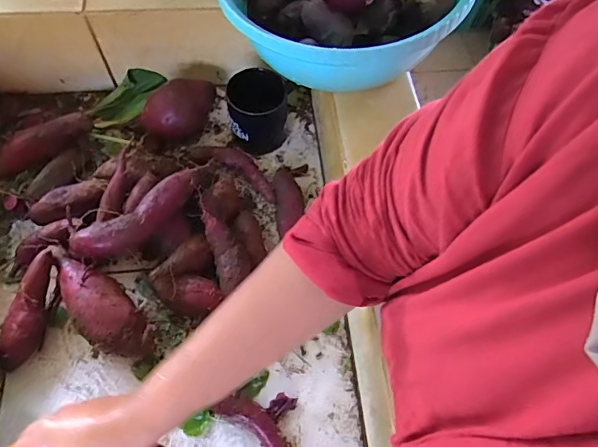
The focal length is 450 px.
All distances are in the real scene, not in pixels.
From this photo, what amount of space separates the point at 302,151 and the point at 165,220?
0.239 metres

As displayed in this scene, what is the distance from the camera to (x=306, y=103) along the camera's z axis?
71.5 centimetres

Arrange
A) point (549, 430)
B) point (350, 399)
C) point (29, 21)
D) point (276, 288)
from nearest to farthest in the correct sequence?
point (549, 430) < point (276, 288) < point (350, 399) < point (29, 21)

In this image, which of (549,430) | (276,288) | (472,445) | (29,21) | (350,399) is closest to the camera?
(549,430)

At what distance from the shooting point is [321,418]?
1.666 ft

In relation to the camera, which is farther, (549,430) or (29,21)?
(29,21)

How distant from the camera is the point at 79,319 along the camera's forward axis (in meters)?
0.501

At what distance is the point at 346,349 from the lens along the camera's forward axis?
54.3 centimetres

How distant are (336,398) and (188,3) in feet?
1.752

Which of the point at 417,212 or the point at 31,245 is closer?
the point at 417,212

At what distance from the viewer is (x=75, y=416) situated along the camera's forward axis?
36.1 cm

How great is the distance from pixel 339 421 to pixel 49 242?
40.7 cm

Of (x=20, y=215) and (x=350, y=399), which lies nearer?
(x=350, y=399)

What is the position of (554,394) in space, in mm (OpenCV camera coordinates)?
(119, 80, 211)

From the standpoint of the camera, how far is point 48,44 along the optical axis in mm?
633

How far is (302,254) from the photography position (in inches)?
13.24

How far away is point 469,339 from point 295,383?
12.50 inches

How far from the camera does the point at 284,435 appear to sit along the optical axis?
497 mm

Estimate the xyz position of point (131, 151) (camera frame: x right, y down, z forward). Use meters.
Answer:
(-0.247, -0.107, 0.669)

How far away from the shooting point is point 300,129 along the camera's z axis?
2.280 ft

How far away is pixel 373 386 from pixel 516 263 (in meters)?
0.357

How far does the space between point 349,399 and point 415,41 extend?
39.1 cm

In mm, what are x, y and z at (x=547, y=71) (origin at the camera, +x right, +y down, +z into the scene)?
(111, -68, 203)
